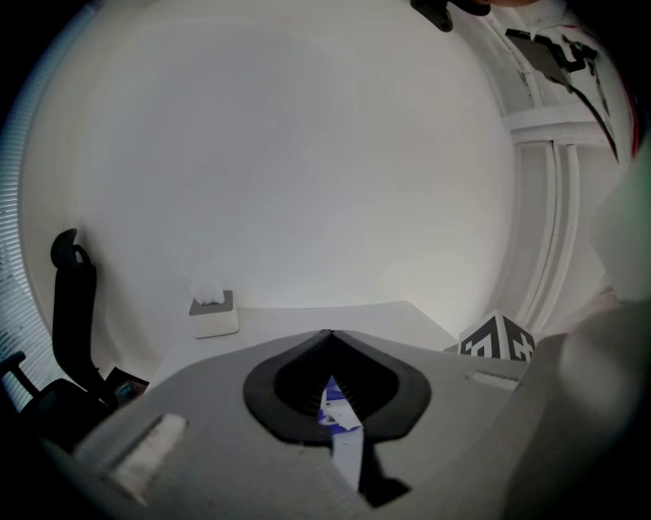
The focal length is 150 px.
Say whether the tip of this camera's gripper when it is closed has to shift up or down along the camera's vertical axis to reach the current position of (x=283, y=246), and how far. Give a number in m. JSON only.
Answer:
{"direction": "up", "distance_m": 0.087}

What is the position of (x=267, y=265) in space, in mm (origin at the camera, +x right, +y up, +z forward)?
(-178, -23, 439)

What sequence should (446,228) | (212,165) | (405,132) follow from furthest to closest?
(446,228), (405,132), (212,165)

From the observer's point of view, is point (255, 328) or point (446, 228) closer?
point (255, 328)

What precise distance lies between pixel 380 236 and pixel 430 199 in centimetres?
25.9

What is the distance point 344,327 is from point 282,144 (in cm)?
55.2

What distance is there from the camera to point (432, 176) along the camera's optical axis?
47.0 centimetres

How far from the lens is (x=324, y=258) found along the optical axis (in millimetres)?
472

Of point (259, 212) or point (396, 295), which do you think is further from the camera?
point (396, 295)

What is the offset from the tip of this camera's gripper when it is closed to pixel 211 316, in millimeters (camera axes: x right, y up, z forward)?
(-287, -89, 197)

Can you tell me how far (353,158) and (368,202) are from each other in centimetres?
13.9

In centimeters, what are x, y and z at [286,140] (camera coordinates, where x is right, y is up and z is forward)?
(-10.9, 31.7, 34.8)

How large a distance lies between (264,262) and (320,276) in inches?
7.02

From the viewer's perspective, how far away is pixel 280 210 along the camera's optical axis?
0.40 meters

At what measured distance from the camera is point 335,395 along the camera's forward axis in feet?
0.64

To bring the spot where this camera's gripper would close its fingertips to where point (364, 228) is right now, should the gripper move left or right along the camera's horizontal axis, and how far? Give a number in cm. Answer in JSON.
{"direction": "right", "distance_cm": 11.1}

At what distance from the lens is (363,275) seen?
1.709 ft

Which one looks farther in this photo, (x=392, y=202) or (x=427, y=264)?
(x=427, y=264)

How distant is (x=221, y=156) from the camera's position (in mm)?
321

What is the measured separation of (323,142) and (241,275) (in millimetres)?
457

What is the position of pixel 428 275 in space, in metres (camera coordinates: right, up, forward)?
(0.442, -0.078, 0.593)

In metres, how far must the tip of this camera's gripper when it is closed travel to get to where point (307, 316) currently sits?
0.40

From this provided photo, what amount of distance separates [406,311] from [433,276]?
223mm

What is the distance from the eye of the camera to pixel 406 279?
57.1cm

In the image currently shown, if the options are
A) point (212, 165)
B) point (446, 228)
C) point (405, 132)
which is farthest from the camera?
point (446, 228)

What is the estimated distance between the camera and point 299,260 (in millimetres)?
457

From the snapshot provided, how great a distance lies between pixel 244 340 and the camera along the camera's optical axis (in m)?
0.33
